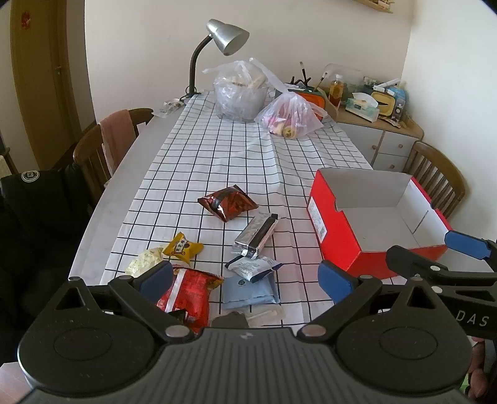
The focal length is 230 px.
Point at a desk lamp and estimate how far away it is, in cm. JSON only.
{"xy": [230, 38], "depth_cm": 69.6}
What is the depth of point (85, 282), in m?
0.331
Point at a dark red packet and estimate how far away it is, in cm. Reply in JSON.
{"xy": [228, 202], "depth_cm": 44.9}
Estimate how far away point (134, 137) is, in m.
0.893
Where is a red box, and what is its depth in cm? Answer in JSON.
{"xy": [361, 212], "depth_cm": 51.7}
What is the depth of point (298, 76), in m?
1.081
